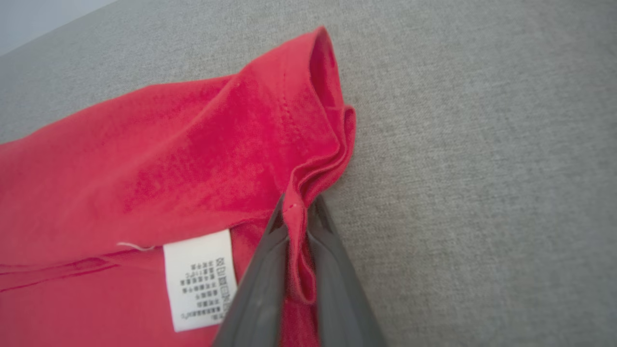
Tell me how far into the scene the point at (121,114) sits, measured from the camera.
5 in
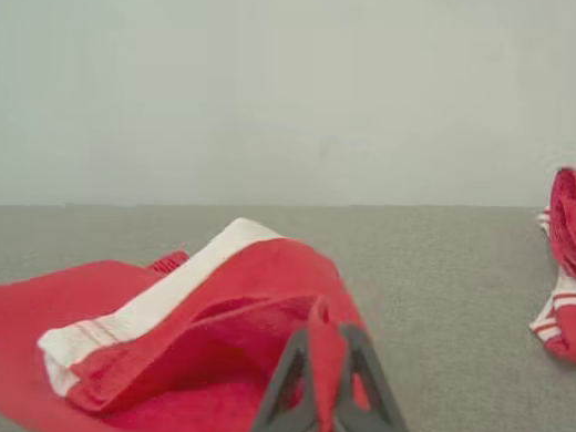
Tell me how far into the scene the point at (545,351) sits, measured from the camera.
10 in
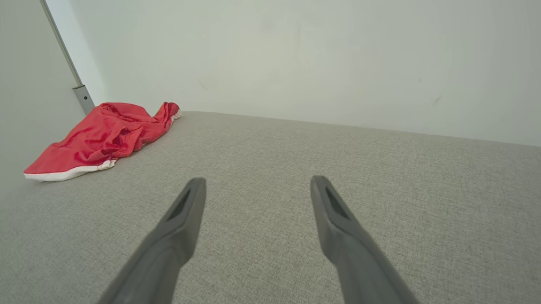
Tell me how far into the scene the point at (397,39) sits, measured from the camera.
19 in
